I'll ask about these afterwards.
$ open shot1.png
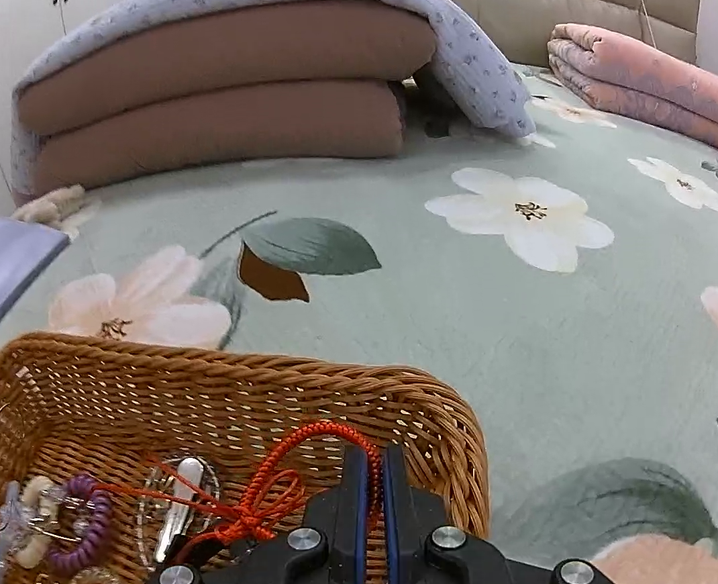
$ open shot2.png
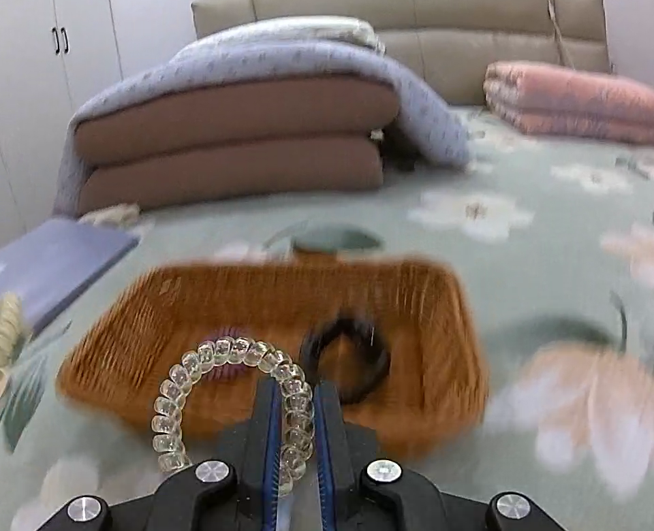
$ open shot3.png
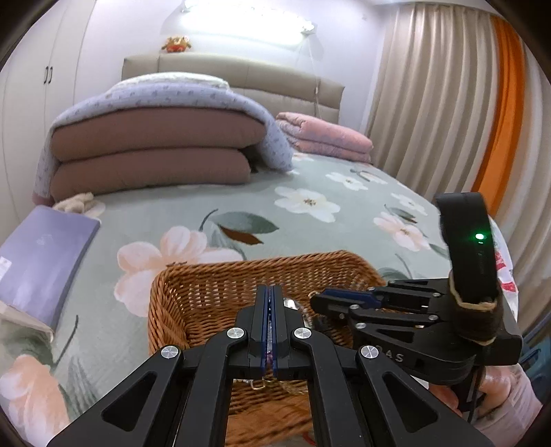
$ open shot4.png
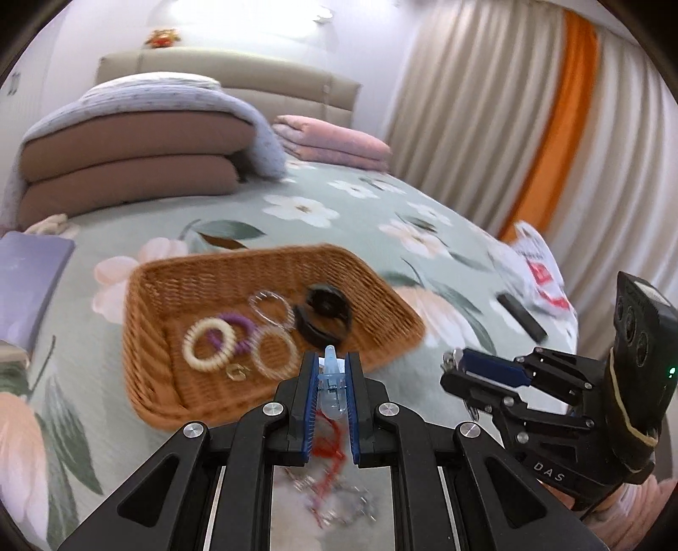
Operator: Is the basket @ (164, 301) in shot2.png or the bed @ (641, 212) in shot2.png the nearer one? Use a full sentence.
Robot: Of the two, the basket @ (164, 301) in shot2.png and the bed @ (641, 212) in shot2.png, the one nearest the camera is the basket.
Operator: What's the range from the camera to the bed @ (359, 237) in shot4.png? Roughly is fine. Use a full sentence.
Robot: The bed @ (359, 237) in shot4.png has a depth from the camera of 565 mm.
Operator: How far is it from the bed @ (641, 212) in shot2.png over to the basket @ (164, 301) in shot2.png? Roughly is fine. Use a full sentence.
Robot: The real-world distance between the bed @ (641, 212) in shot2.png and the basket @ (164, 301) in shot2.png is approximately 736 mm.
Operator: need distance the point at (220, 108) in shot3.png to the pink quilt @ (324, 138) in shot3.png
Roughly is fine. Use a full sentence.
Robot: The direct distance between the point at (220, 108) in shot3.png and the pink quilt @ (324, 138) in shot3.png works out to 849 mm.
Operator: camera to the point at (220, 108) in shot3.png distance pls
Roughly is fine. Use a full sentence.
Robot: In camera coordinates, the point at (220, 108) in shot3.png has a depth of 479 mm.
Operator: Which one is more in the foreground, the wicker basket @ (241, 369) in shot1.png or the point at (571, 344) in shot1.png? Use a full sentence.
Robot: Of the wicker basket @ (241, 369) in shot1.png and the point at (571, 344) in shot1.png, the one in front from the camera's view is the wicker basket @ (241, 369) in shot1.png.
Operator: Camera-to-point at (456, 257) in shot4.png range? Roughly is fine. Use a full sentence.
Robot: The distance from the camera to the point at (456, 257) in shot4.png comes out to 650 mm.
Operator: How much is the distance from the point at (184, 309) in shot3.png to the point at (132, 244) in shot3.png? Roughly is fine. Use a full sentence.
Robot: From the point at (184, 309) in shot3.png to the point at (132, 244) in shot3.png it is 183 mm.
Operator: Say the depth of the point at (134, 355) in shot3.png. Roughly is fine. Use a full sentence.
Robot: The image puts the point at (134, 355) in shot3.png at a depth of 171 mm.
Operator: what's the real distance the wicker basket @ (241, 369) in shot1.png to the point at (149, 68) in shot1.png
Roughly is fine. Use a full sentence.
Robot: As the crow flies, the wicker basket @ (241, 369) in shot1.png to the point at (149, 68) in shot1.png is 478 mm.
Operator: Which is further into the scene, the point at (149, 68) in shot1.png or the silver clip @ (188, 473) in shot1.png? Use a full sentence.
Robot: From the camera's viewpoint, the farther of the point at (149, 68) in shot1.png and the silver clip @ (188, 473) in shot1.png is the point at (149, 68) in shot1.png.
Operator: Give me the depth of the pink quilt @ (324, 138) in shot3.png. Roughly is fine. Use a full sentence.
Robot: The pink quilt @ (324, 138) in shot3.png has a depth from the camera of 1154 mm.
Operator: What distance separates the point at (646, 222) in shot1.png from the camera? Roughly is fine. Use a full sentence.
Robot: The range from the camera to the point at (646, 222) in shot1.png is 388 mm.
